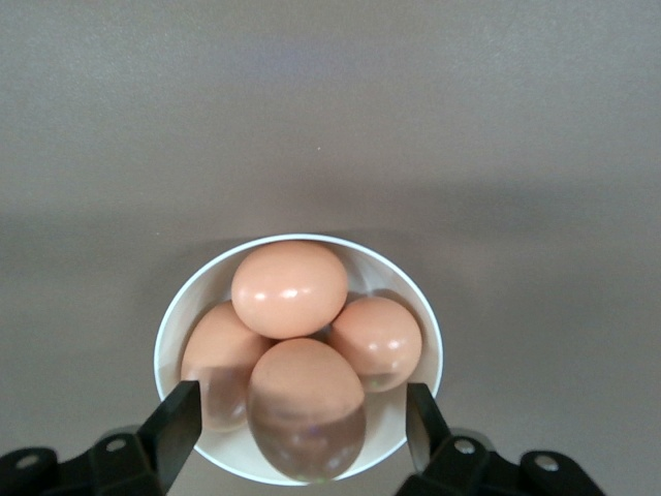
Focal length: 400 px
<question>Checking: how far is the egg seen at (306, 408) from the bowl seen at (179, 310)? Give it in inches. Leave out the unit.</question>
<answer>2.6</answer>
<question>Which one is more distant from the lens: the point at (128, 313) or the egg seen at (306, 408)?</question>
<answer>point at (128, 313)</answer>
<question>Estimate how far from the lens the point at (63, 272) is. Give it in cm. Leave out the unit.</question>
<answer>19.4</answer>
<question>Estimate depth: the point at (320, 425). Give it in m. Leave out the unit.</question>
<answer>0.143</answer>
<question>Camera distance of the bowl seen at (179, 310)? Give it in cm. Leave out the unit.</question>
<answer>16.7</answer>
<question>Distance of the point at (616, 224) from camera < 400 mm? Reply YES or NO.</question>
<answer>YES.</answer>
